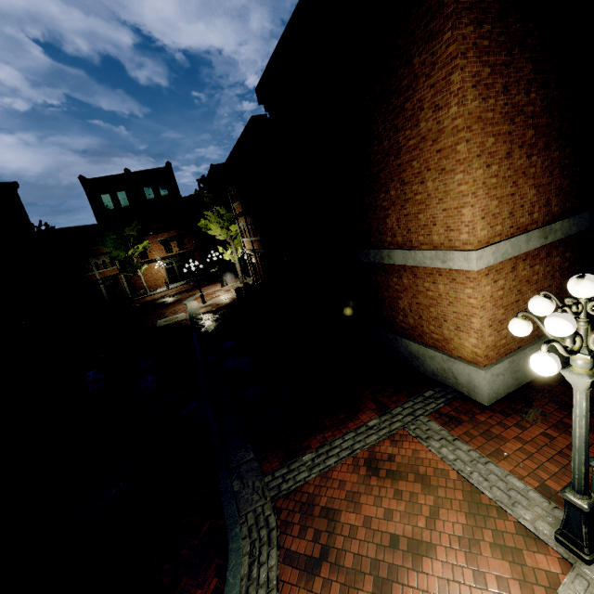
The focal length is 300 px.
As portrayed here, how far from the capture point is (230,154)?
61.8 ft

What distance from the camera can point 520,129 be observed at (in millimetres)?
5824

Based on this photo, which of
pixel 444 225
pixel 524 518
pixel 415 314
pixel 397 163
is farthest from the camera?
pixel 415 314

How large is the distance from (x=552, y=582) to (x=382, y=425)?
3.38 meters

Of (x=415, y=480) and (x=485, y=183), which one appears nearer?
(x=415, y=480)

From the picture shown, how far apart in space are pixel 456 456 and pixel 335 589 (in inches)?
120

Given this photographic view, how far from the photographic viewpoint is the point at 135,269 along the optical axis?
1419 inches

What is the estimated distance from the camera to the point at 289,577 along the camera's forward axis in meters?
4.41

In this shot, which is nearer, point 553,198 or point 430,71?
point 430,71

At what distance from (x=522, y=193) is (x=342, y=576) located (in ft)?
24.9

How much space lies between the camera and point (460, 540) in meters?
4.29

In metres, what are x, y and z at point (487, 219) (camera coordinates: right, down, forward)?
(3.78, -1.53, 5.88)

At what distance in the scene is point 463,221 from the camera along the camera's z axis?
5.90m

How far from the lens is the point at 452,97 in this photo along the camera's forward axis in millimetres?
5352

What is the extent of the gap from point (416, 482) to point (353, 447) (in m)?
1.40

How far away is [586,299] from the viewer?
302 centimetres

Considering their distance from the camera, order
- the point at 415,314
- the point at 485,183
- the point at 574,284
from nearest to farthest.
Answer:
the point at 574,284
the point at 485,183
the point at 415,314

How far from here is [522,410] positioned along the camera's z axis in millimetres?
6293

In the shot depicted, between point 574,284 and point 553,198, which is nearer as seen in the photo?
point 574,284

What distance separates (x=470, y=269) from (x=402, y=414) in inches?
141

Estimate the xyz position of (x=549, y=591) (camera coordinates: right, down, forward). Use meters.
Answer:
(3.05, 3.56, 3.58)

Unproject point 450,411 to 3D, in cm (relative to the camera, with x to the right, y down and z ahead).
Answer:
(348, 260, 673)

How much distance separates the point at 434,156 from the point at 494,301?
3.28 meters
